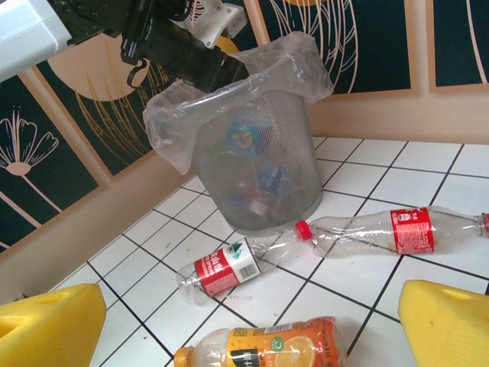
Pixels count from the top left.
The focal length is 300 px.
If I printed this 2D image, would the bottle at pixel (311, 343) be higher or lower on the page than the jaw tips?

Lower.

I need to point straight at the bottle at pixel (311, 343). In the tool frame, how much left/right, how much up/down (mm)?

67 millimeters to the right, 212 millimeters down.

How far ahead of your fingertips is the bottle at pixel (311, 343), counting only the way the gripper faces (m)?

0.138 meters.

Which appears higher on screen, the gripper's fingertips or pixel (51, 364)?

The gripper's fingertips.

